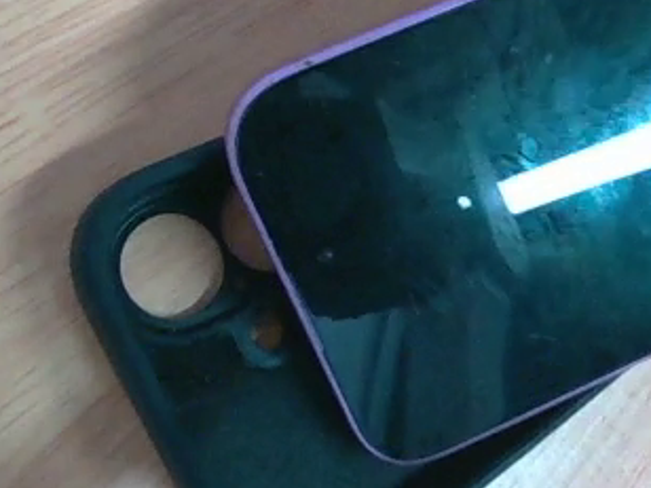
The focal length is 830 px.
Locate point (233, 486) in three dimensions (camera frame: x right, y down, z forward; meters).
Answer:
(-0.015, 0.040, 0.136)

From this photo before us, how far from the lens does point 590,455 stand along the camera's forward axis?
17.7 cm

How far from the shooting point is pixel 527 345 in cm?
13.5

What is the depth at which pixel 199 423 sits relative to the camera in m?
0.134

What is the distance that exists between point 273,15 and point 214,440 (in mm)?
74

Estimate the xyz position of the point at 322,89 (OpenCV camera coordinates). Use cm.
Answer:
(0.0, -2.2, 12.2)

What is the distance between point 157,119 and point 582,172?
69 mm

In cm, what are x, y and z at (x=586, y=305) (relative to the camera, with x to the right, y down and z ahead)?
(4.4, 1.0, 13.5)

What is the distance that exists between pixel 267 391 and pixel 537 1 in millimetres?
76

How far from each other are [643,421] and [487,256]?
8.4cm

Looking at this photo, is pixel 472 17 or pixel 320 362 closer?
pixel 472 17

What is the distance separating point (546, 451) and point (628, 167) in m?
0.070

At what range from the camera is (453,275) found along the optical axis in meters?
0.131

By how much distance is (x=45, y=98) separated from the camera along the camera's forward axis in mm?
131

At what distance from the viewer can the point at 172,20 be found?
0.141 meters

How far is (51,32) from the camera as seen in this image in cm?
13.2

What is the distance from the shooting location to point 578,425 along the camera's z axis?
0.176 meters

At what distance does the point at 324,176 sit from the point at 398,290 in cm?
2.2

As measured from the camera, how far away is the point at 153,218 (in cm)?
13.6

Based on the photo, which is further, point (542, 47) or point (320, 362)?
point (320, 362)
